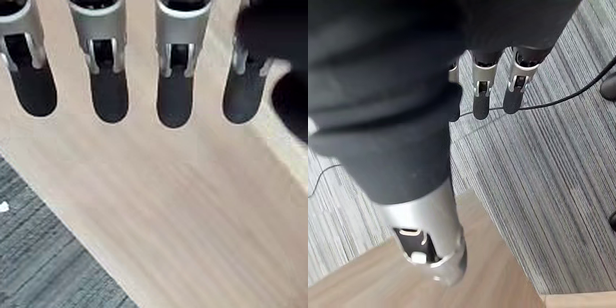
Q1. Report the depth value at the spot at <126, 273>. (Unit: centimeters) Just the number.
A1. 58.5

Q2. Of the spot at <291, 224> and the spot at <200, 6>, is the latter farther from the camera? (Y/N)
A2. N

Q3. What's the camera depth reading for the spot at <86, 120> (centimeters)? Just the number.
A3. 60.8

